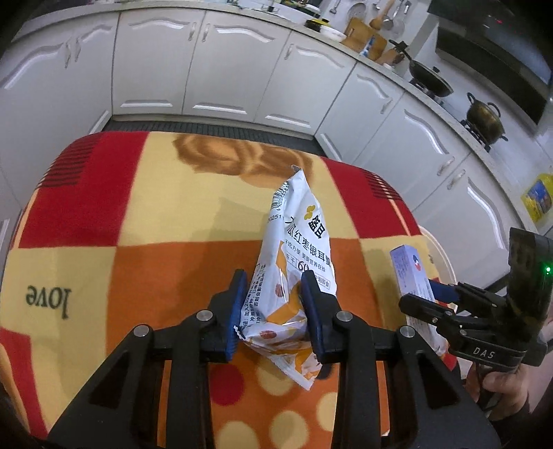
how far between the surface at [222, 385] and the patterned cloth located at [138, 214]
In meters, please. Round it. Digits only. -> 0.16
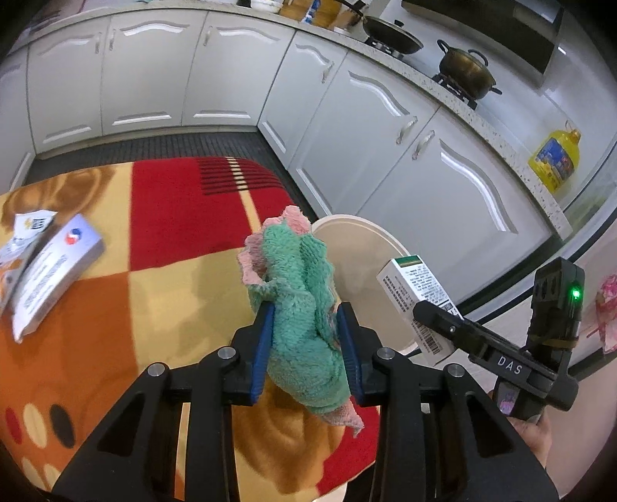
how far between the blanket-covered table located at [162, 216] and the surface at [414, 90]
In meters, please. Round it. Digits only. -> 0.72
